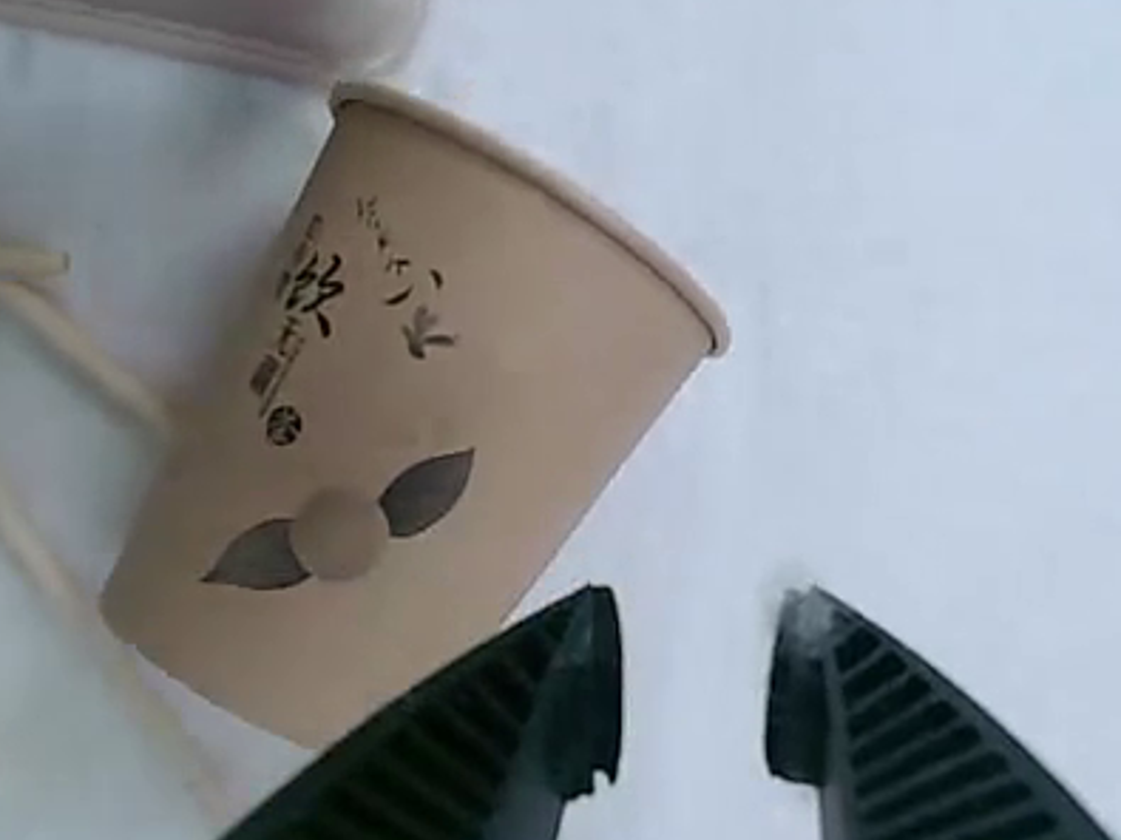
I need the width of the paper cup. Report lengths in meters. Answer: Best guess: 0.057 m.
Tell me how long the paper cup is, end to end. Report lengths in meters. Answer: Approximately 0.088 m.
